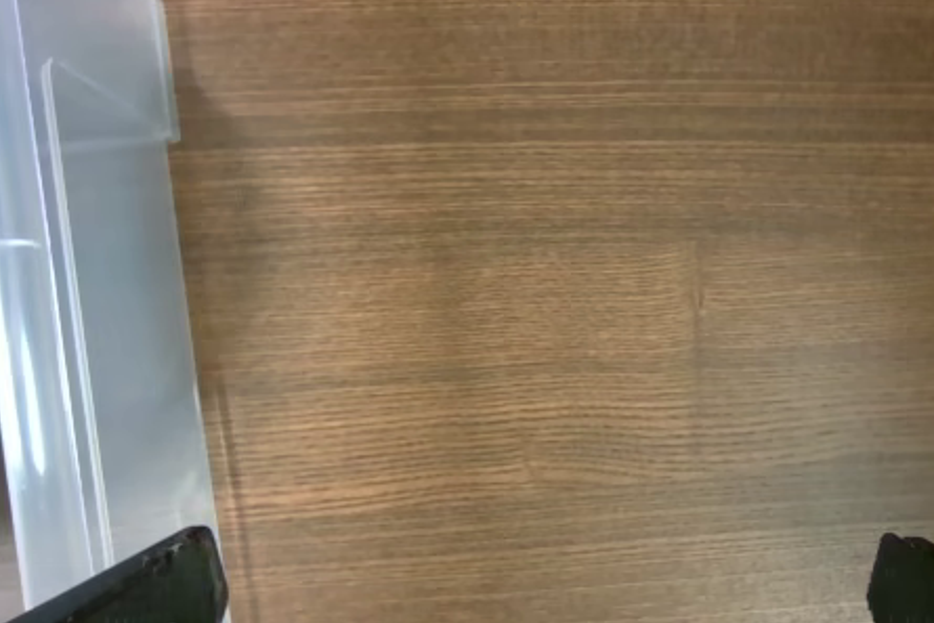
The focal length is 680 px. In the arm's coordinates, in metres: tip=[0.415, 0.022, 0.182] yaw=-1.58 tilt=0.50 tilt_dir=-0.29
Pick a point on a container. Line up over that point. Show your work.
Container: pixel (55, 13)
Going straight down, the gripper lands at: (499, 419)
Offset right in the image ≈ -0.115 m
Offset up in the image ≈ 0.112 m
Image right, in the arm's axes = (cos(yaw), sin(yaw)) = (cos(-1.58), sin(-1.58)) = (-0.009, -1.000)
Image up, in the arm's axes = (-sin(yaw), cos(yaw)) = (1.000, -0.009)
Move = offset right · image right + offset up · image up = -0.115 · (-0.009, -1.000) + 0.112 · (1.000, -0.009) = (0.113, 0.114) m
Target = tip + move = (0.415, 0.022) + (0.113, 0.114) = (0.528, 0.136) m
Distance to move = √(0.113² + 0.114²) = 0.161 m
Lined up before moving (within 0.02 m)? 0.161 ≥ 0.02, so no
